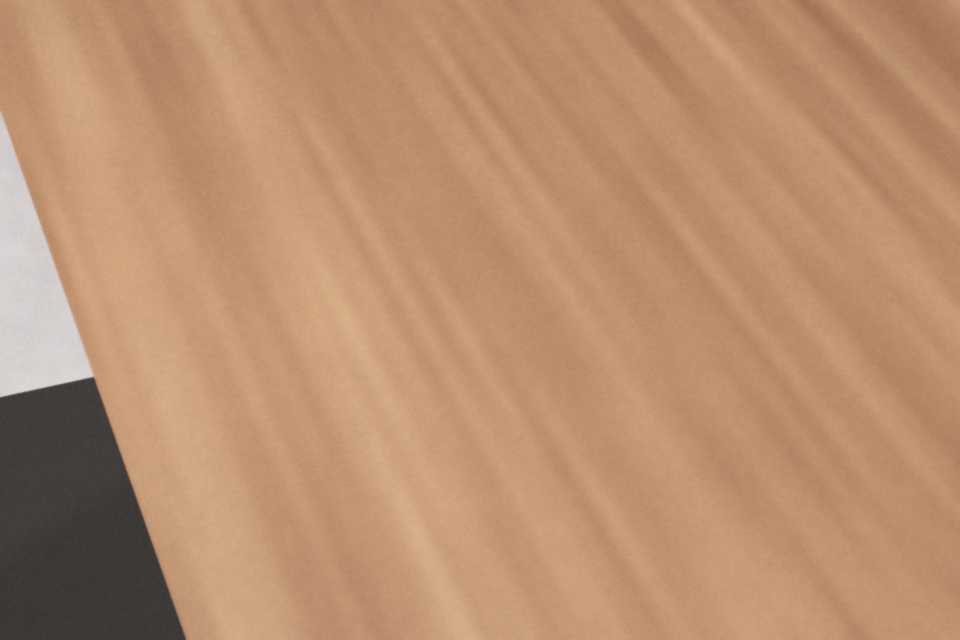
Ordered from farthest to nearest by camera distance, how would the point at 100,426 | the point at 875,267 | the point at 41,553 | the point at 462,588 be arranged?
the point at 100,426, the point at 41,553, the point at 875,267, the point at 462,588

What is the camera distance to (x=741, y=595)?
129 mm

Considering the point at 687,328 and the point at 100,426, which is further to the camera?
the point at 100,426

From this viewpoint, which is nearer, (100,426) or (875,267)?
(875,267)

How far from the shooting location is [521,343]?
149 mm

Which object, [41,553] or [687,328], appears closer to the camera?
[687,328]

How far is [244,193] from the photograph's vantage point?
0.540ft

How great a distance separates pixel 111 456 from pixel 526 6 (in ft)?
1.38

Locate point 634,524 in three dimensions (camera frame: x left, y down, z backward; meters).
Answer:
(-0.015, 0.020, -0.135)

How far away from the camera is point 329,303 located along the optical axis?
153 millimetres

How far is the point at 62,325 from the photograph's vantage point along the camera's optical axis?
1.39 m

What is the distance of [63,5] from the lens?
0.617 ft

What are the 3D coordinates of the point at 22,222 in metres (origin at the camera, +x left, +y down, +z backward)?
(0.488, -0.104, -1.480)

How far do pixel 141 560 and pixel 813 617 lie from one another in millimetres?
440

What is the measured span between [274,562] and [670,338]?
1.88 inches

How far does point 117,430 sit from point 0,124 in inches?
60.57

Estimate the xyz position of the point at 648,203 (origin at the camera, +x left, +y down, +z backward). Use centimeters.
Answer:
(-2.0, -1.4, -16.1)

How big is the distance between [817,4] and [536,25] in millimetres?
37

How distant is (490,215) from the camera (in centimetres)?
16.1

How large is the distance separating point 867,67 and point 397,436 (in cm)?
7.8

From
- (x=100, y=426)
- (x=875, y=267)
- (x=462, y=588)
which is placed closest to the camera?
(x=462, y=588)

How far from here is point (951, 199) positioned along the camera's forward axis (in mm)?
159

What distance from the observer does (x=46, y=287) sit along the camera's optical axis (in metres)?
1.42
